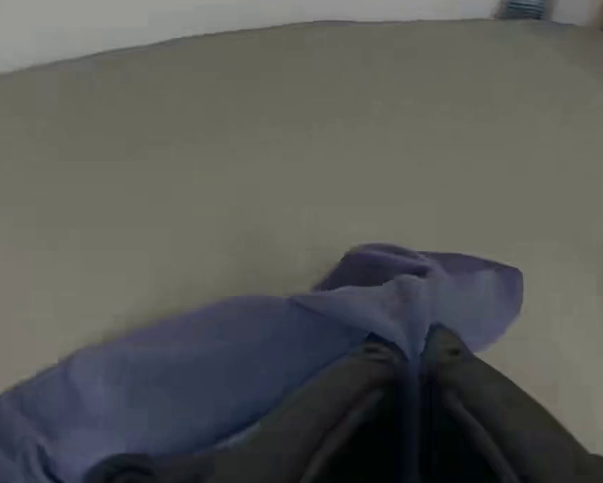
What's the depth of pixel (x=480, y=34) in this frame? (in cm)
76.1 centimeters
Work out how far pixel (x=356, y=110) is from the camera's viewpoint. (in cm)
56.9 centimeters
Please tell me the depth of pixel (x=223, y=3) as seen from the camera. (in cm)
76.0 centimeters
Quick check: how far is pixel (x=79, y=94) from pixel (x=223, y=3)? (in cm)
36.3 centimeters
